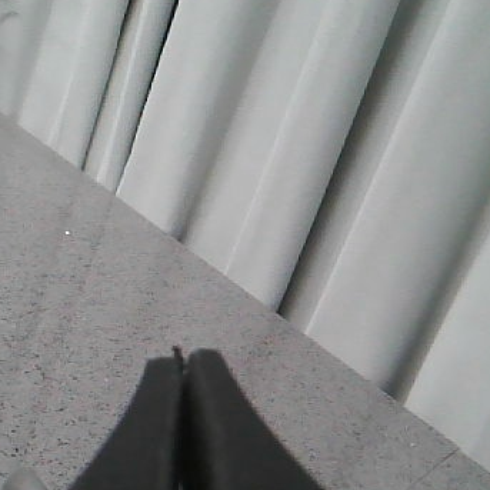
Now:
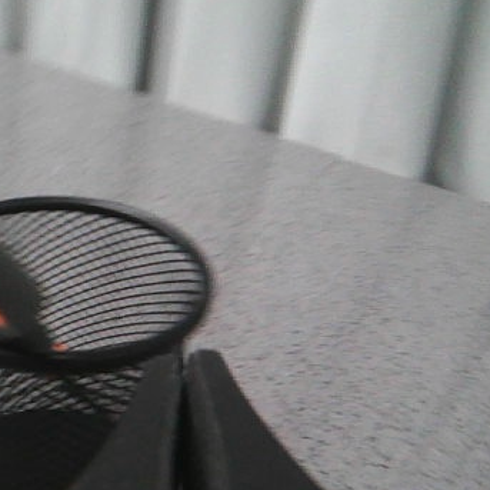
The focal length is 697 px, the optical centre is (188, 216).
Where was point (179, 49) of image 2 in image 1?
[327, 293]
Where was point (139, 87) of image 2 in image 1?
[281, 310]
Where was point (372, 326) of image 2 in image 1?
out of view
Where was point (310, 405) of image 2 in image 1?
out of view
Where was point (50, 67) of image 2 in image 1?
[208, 269]
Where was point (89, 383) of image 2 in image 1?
out of view
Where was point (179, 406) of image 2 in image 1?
on the gripper
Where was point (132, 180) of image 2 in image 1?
hidden
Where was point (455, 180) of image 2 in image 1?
out of view
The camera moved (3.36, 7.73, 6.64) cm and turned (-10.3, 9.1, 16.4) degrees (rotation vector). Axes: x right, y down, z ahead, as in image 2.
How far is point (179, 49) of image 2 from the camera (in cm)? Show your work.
Match in image 1: (327, 293)
Lens distortion: small
Corrected for the turn = (327, 293) rotated by (10.3, -9.1, -16.4) degrees = (214, 142)
Parallax in y = 142 − 49 = 93 px
Pixels from centre = 142 − 216 = -74 px
Depth = (focal length × move down − pixels from centre × move ahead) ÷ parallax = (697 × 7.73 − (-74) × 6.64) ÷ 93 = (5387.81 − (-491.36)) ÷ 93 = 5879.17 ÷ 93 = 63.2 cm
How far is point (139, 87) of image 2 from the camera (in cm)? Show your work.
Match in image 1: (281, 310)
Lens distortion: small
Corrected for the turn = (281, 310) rotated by (10.3, -9.1, -16.4) degrees = (175, 171)
Parallax in y = 171 − 87 = 84 px
Pixels from centre = 171 − 216 = -45 px
Depth = (focal length × move down − pixels from centre × move ahead) ÷ parallax = (697 × 7.73 − (-45) × 6.64) ÷ 84 = (5387.81 − (-298.8)) ÷ 84 = 5686.61 ÷ 84 = 67.7 cm
